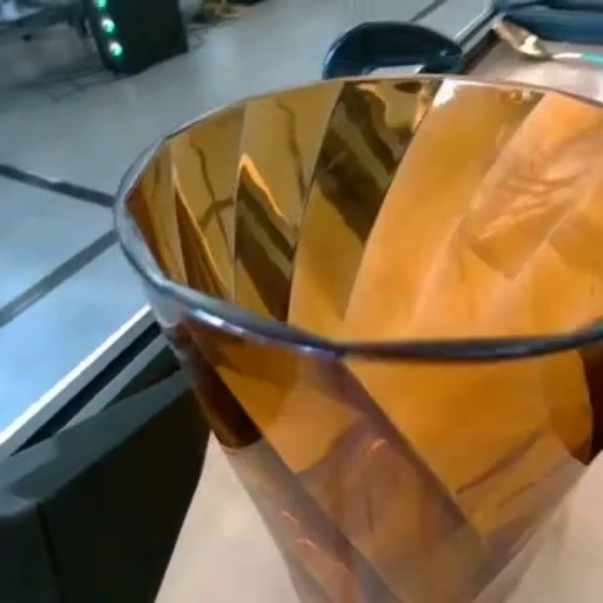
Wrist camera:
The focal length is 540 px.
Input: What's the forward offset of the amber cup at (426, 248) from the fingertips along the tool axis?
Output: 0.046 meters
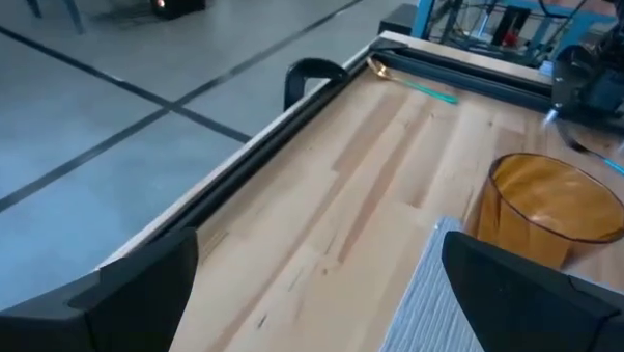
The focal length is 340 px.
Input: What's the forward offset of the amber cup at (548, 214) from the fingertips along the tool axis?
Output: 0.163 meters
